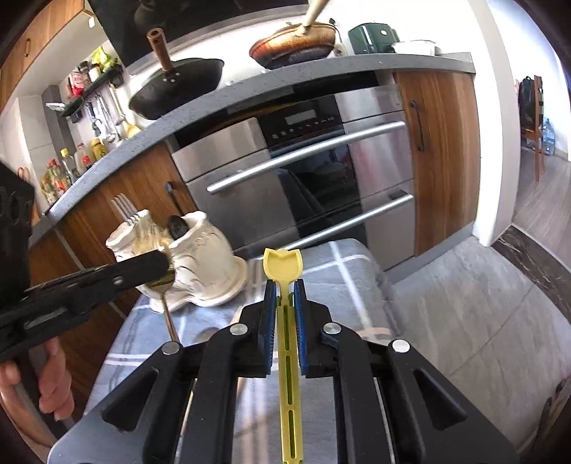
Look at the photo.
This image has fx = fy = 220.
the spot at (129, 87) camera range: 27 in
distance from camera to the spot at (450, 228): 28 in
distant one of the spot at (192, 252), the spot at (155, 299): the spot at (155, 299)
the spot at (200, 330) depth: 10 in
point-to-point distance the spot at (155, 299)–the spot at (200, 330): 4 in
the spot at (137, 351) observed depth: 10 in
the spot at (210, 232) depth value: 10 in
